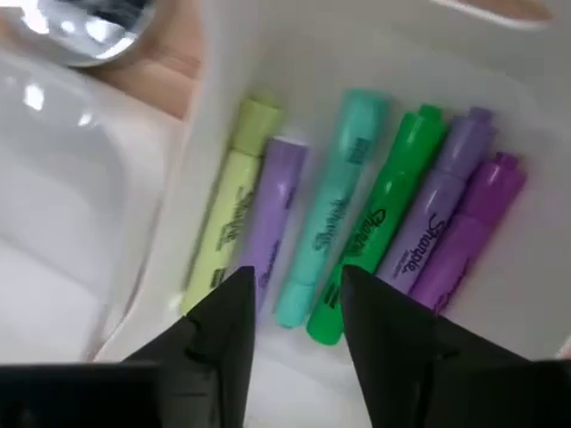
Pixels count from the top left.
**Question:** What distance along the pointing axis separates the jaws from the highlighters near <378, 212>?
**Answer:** 6.2 cm.

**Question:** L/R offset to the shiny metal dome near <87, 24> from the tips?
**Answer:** Left: 9.6 cm.

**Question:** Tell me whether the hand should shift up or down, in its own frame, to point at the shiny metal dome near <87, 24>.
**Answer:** Up.

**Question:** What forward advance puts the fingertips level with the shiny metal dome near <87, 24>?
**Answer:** 10.8 cm.

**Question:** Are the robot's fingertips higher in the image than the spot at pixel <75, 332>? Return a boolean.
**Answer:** True.

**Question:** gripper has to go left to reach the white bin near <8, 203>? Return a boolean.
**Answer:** True

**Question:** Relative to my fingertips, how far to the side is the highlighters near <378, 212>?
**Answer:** Right: 3.9 cm.

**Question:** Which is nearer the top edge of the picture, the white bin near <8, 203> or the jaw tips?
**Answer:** The white bin near <8, 203>.

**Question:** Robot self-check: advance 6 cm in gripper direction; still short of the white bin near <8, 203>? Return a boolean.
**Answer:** True

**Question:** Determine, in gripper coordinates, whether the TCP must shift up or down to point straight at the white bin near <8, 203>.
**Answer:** Down.

